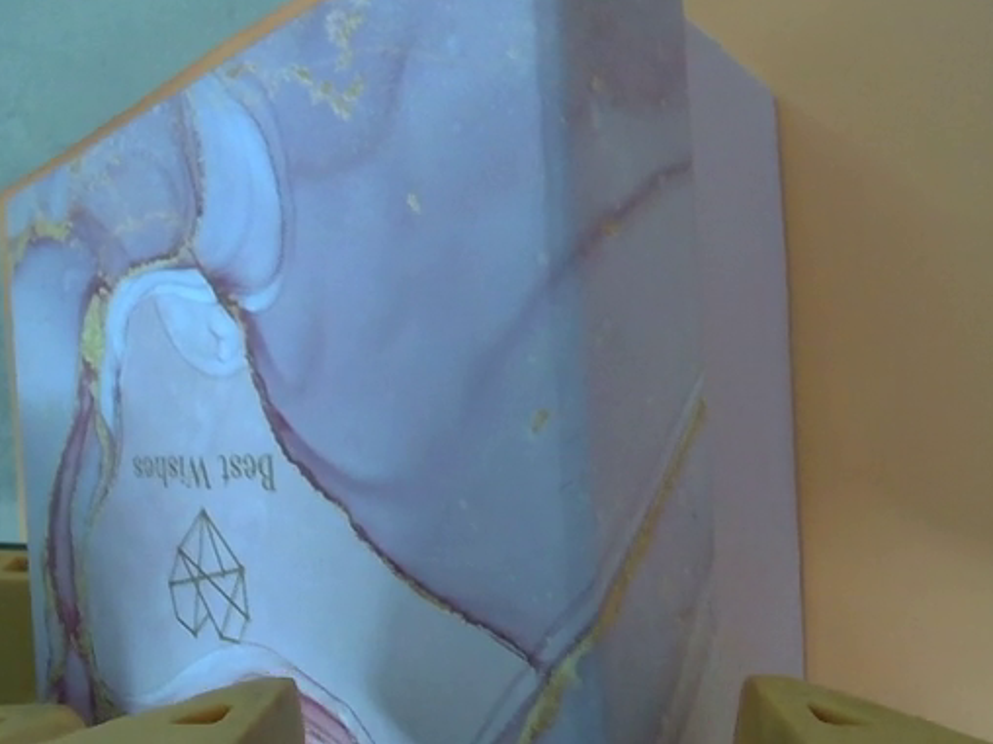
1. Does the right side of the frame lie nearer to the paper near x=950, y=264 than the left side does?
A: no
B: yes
B
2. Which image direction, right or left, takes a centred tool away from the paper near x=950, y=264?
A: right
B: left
B
